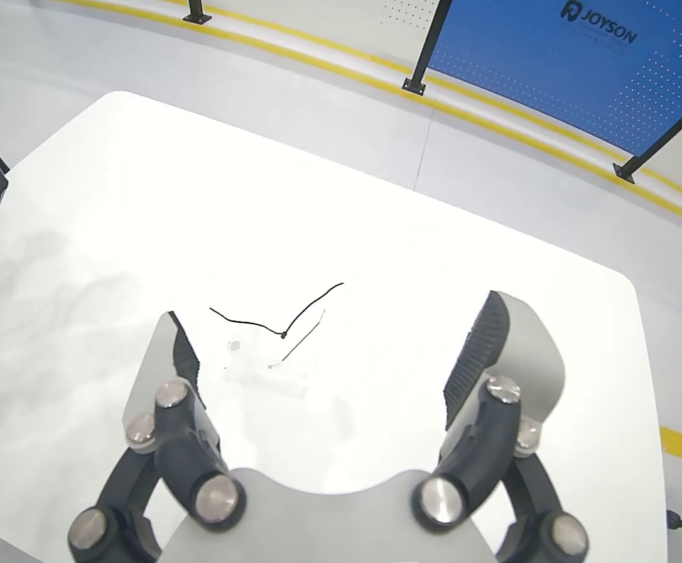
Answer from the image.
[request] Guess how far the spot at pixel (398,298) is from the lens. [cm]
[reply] around 40.8 cm
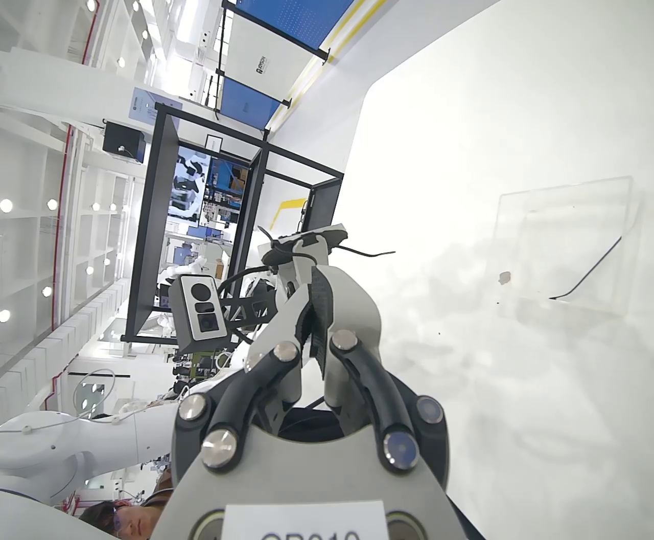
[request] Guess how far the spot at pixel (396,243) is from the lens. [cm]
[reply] around 40.3 cm
